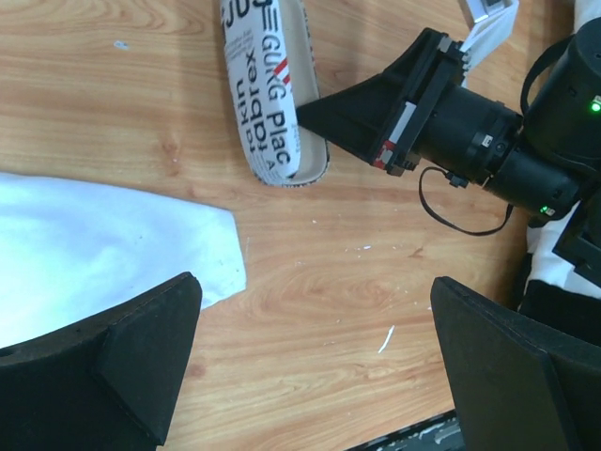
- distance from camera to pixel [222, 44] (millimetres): 319
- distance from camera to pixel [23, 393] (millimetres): 62
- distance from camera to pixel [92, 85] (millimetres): 275
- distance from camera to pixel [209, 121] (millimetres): 318
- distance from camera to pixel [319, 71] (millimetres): 368
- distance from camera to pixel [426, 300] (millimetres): 466
